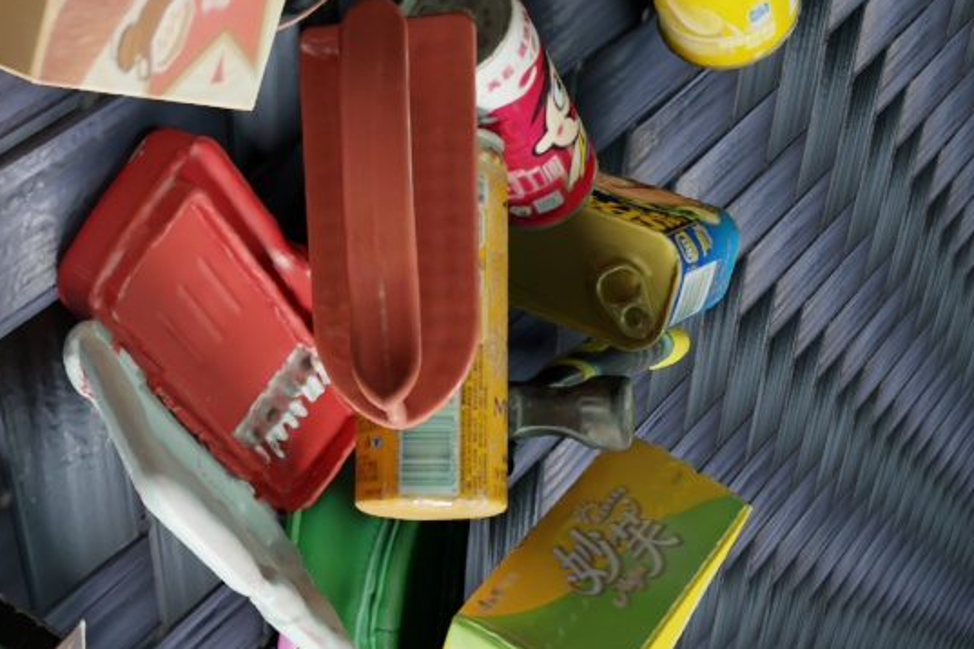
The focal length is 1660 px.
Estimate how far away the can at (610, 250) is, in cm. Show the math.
Edge pixels: (508, 256), (738, 256)
True size ≈ 10.6 cm
Size in the image = 738 − 508 = 230 px
Depth = focal length × true size ÷ size in the image = 1660 × 10.6 ÷ 230 = 76.5 cm
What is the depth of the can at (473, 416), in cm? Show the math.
Edge pixels: (481, 130), (478, 517)
True size ≈ 14.9 cm
Size in the image = √((481 − 478)² + (517 − 130)²) = 387 px
Depth = focal length × true size ÷ size in the image = 1660 × 14.9 ÷ 387 = 63.9 cm
